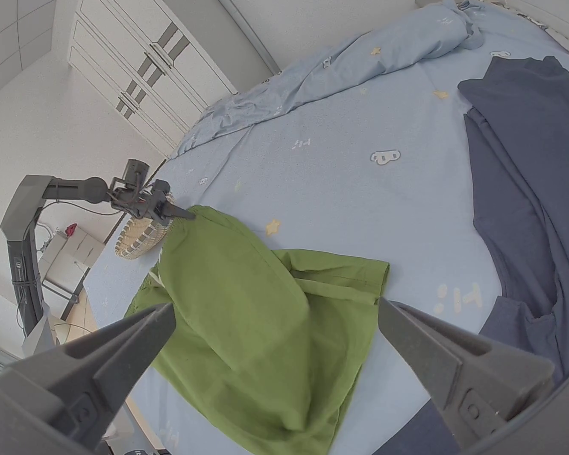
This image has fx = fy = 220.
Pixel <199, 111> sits 1.548 metres from the camera.
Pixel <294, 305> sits 0.249 metres from the camera.
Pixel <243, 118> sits 0.831 metres from the camera.
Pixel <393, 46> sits 0.448 metres from the camera.
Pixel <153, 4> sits 0.790 metres from the camera.
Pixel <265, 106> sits 0.747 metres from the camera.
